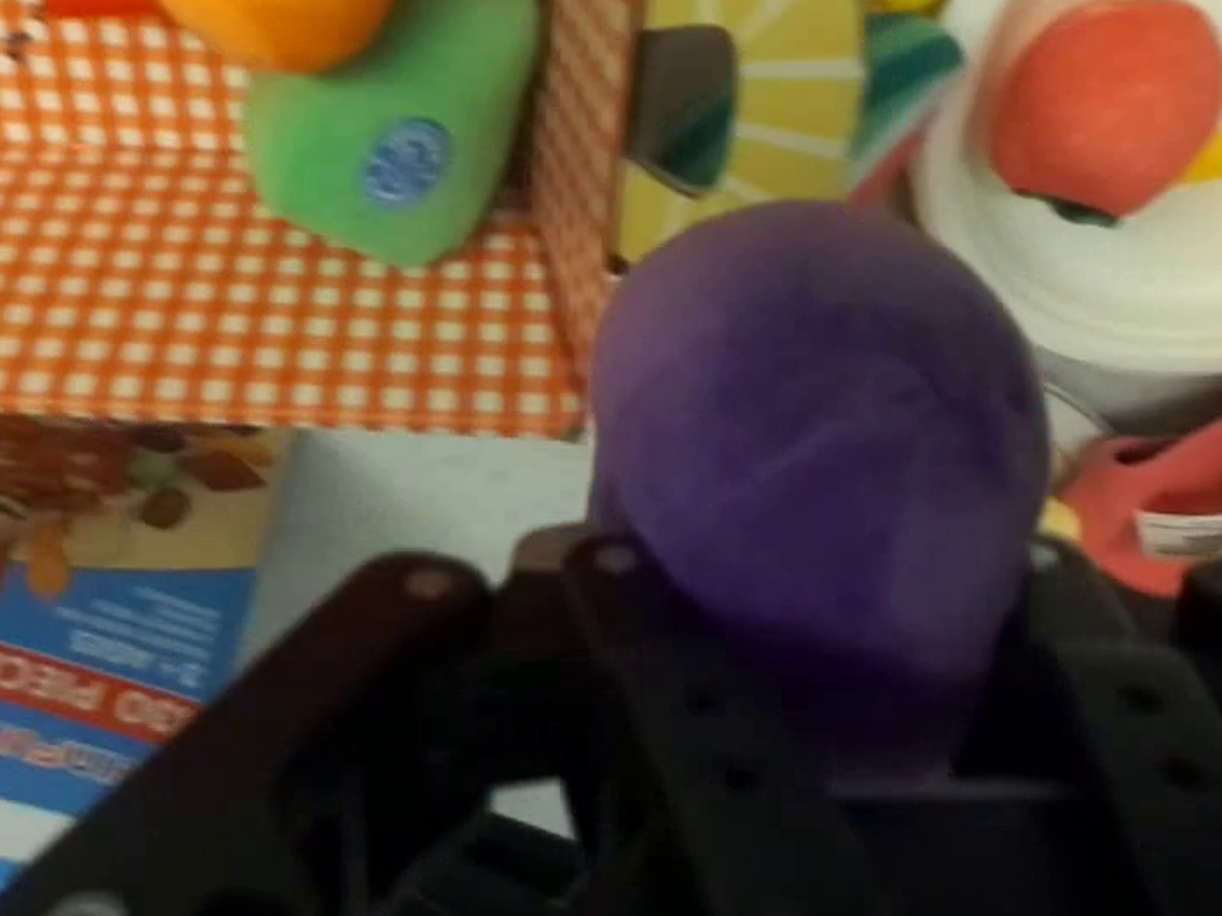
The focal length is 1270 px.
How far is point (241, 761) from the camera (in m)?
0.097
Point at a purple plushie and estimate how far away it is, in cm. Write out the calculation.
Location: (823, 445)
Edges: (650, 256), (1000, 625)
Span in pixels = √((1000 - 650)² + (625 - 256)²) = 509 px
Actual span ≈ 5.2 cm
Distance from the camera = focal length · actual span / span in pixels = 1270 · 5.2 / 509 = 13.0 cm
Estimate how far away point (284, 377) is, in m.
0.299
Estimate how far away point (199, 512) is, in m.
0.364
